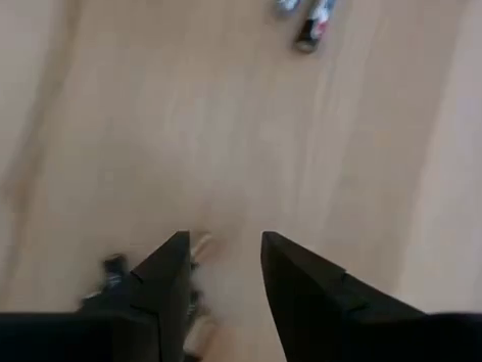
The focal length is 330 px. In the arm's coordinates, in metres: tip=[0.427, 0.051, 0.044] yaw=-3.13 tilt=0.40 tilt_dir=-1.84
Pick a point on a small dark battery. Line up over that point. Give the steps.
Small dark battery: pixel (314, 29)
Spot straight below the gripper: (208, 226)
Gap right in the image: about 0.049 m
Gap up in the image: about 0.092 m
Image right, in the arm's axes = (cos(yaw), sin(yaw)) = (cos(-3.13), sin(-3.13)) = (-1.000, -0.012)
Image up, in the arm's axes = (-sin(yaw), cos(yaw)) = (0.012, -1.000)
Move = gap right * image right + gap up * image up = 0.049 * (-1.000, -0.012) + 0.092 * (0.012, -1.000) = (-0.048, -0.093) m
Goal = tip + move = (0.427, 0.051) + (-0.048, -0.093) = (0.379, -0.042) m
Length of the move = sqrt((-0.048)^2 + (-0.093)^2) = 0.105 m
Lined up already (within 0.02 m)? 0.105 >= 0.02, so no
